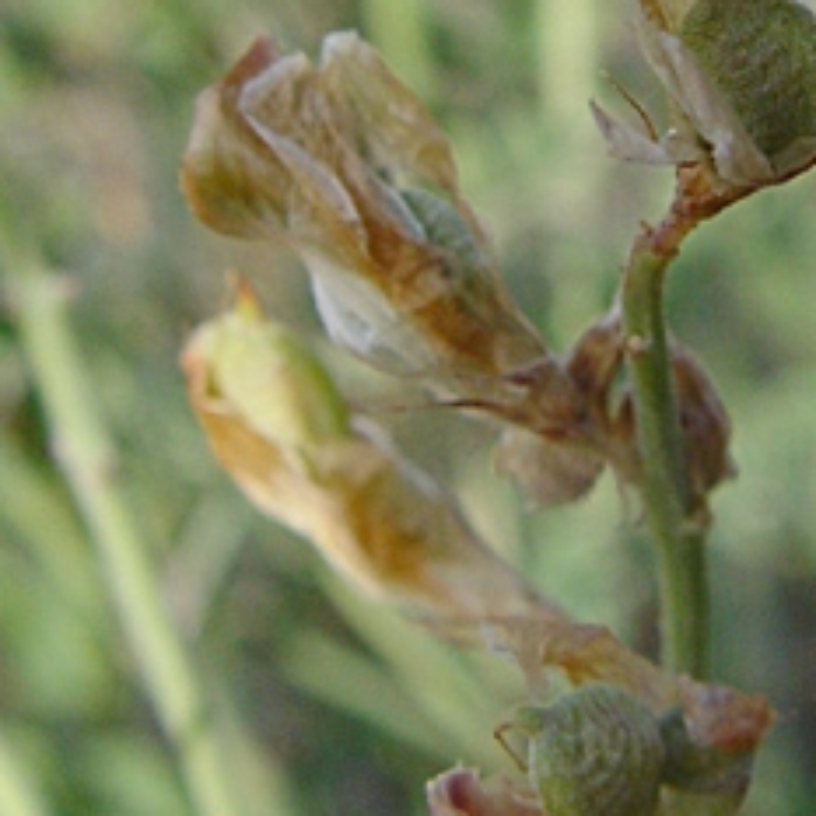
1. Report the depth value at the plant branch at (677, 653). Answer in cm. A rough figure will do. Leave out the unit.
8
